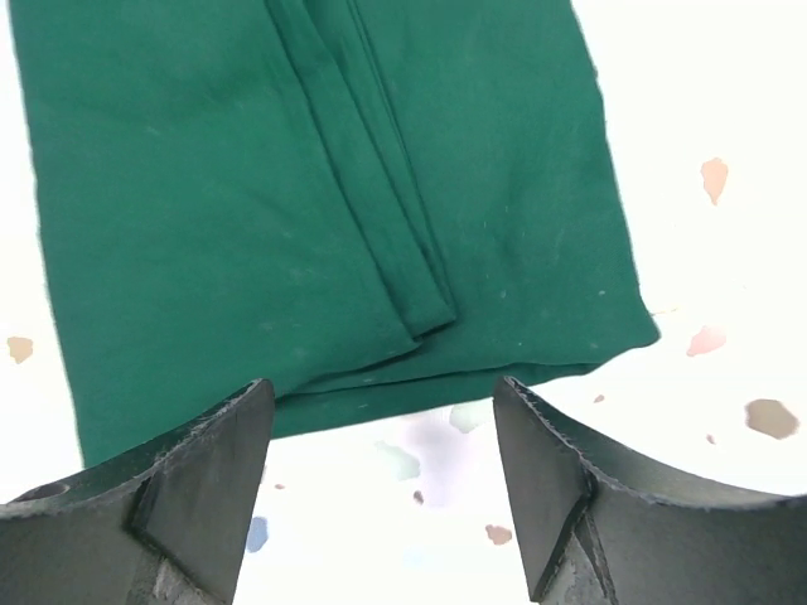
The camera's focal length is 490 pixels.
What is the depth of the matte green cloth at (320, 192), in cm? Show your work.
Real size ≈ 23.9 cm
Edges: (42, 233), (608, 150)
Size in the image = sqrt((608 - 42)^2 + (233 - 150)^2) = 572 px
Distance = focal length * real size / size in the image = 490 * 23.9 / 572 = 20.5 cm
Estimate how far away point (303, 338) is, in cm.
19.1
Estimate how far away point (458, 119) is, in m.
0.20
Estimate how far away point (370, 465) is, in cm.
20.5
